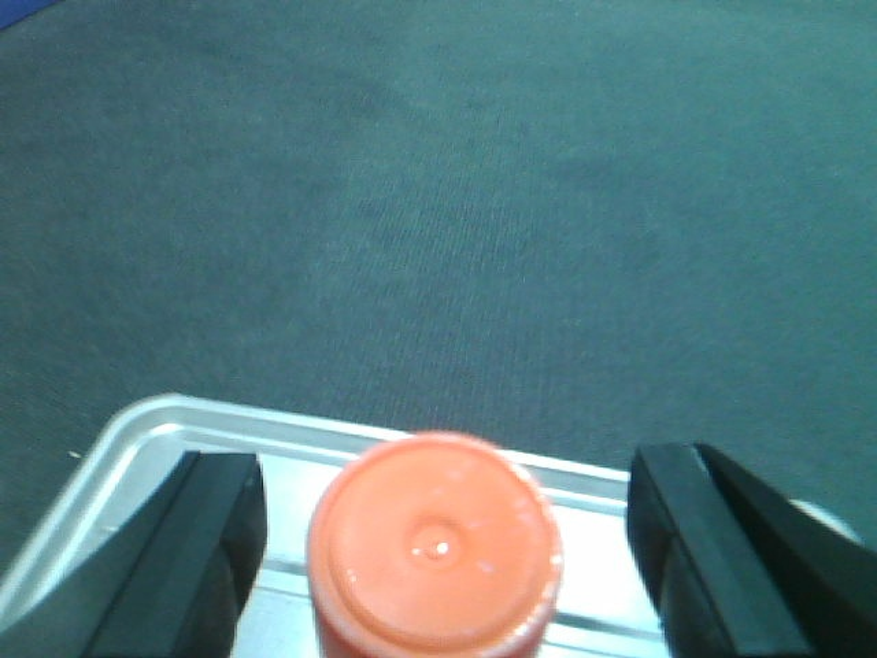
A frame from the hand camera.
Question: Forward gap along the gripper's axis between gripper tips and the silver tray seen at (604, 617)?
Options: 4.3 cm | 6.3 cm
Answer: 4.3 cm

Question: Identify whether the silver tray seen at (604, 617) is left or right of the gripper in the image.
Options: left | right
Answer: right

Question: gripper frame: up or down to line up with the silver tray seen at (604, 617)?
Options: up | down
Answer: down

